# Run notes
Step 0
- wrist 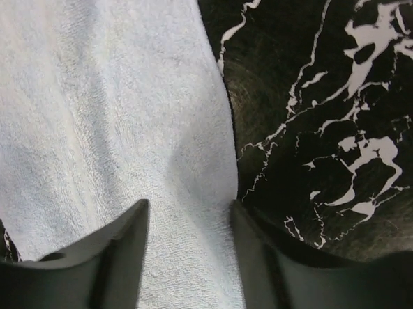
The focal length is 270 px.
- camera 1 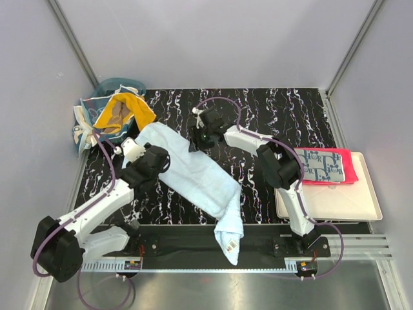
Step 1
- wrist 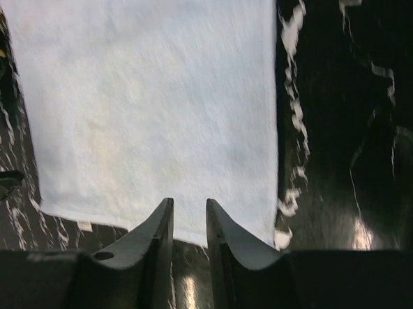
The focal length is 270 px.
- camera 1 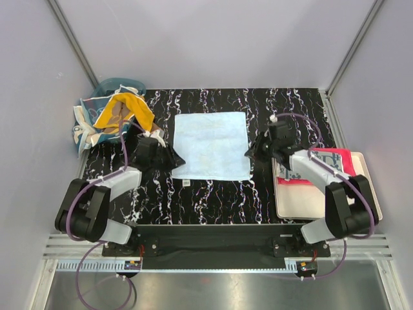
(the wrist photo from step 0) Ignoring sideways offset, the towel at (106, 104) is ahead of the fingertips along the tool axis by 7.5 cm.
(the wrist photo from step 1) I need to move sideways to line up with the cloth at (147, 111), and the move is 4.0 cm left.
